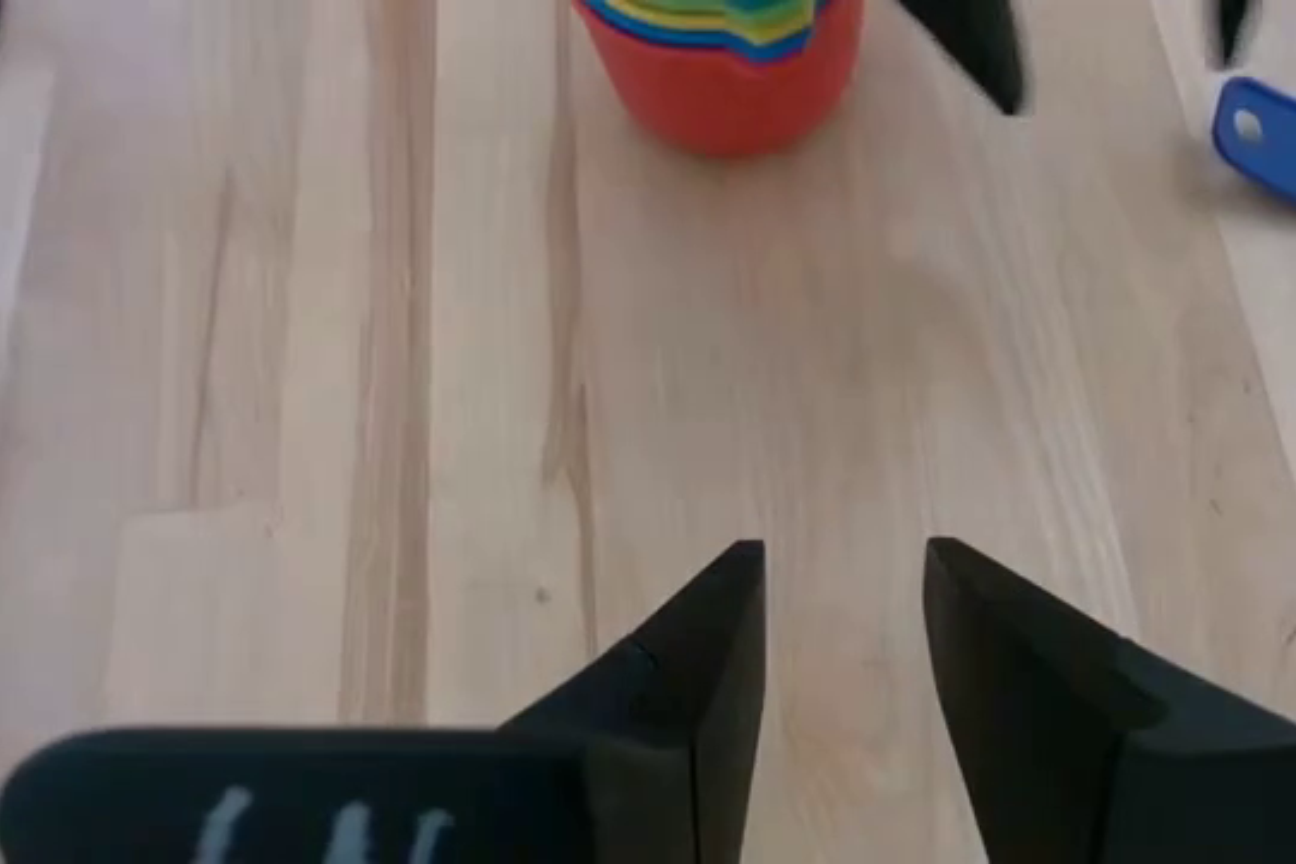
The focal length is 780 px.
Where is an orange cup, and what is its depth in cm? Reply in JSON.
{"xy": [728, 106], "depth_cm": 20.7}
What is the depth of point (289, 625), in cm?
21.3
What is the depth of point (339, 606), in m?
0.213
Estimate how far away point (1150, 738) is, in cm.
5.6
